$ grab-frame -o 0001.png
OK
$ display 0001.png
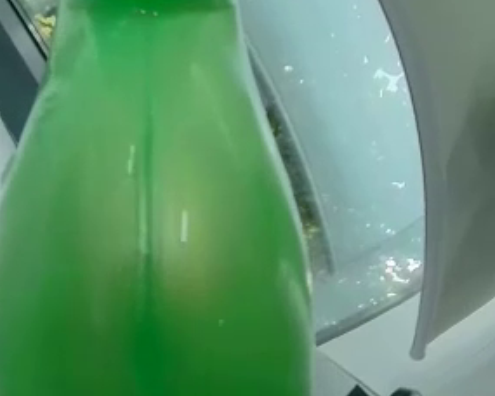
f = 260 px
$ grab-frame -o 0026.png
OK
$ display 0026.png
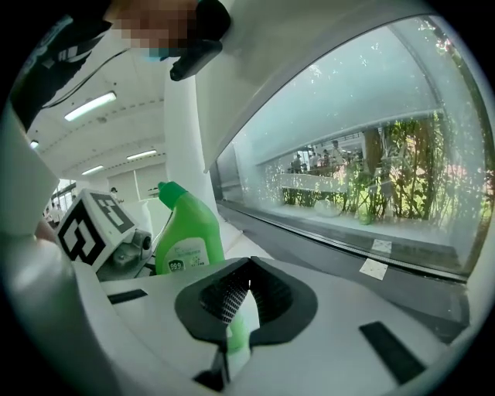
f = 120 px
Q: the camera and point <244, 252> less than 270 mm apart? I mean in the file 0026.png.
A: No.
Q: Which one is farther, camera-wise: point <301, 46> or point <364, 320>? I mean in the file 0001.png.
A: Point <364, 320>.
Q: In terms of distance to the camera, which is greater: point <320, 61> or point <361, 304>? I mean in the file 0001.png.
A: Point <361, 304>.
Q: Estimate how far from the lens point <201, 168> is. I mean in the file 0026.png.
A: 626 mm.
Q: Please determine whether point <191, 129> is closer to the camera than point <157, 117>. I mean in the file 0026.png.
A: Yes.
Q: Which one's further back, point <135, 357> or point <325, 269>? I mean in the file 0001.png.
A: Point <325, 269>.
